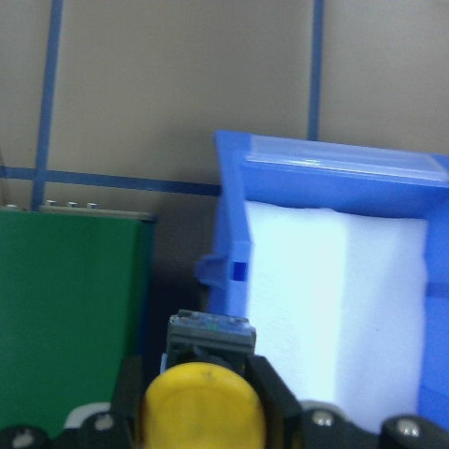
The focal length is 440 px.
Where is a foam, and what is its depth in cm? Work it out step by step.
Pixel: (339, 280)
Edge pixels: (329, 401), (337, 213)
Apparent size = √((337 - 329)² + (401 - 213)²) = 188 px
Actual size ≈ 14.9 cm
Depth = focal length · actual size / apparent size = 440 · 14.9 / 188 = 34.9 cm
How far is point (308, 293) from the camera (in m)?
0.345
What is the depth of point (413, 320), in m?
0.349
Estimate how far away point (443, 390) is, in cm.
32.2
